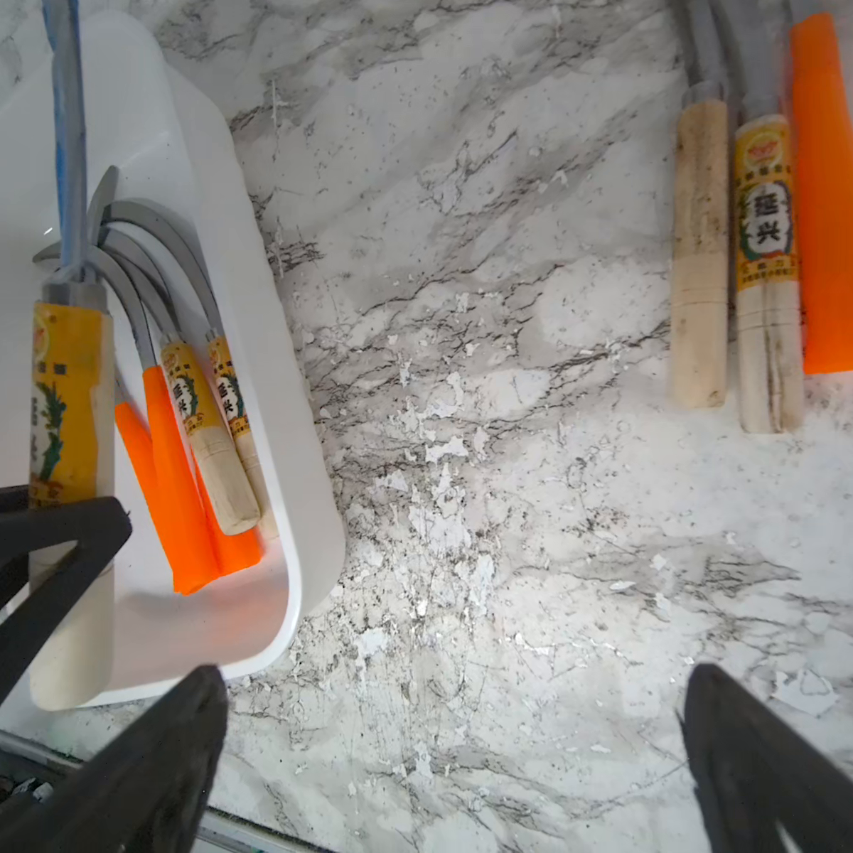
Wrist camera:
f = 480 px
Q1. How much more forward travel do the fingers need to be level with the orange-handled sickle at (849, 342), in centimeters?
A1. about 12.9 cm

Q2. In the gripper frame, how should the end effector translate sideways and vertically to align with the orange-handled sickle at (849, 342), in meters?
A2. 0.166 m right / 0.028 m up

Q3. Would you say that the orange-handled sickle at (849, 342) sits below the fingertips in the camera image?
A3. no

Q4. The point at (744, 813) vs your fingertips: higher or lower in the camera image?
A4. lower

